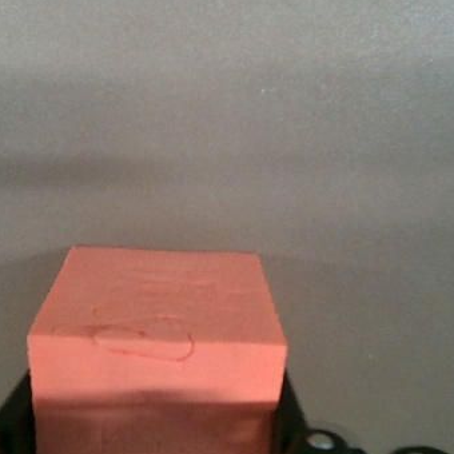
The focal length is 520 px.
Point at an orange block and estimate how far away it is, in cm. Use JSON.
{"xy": [158, 347], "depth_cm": 12.2}
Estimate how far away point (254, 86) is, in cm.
15.5
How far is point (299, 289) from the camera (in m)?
0.175
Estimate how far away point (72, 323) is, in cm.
12.5
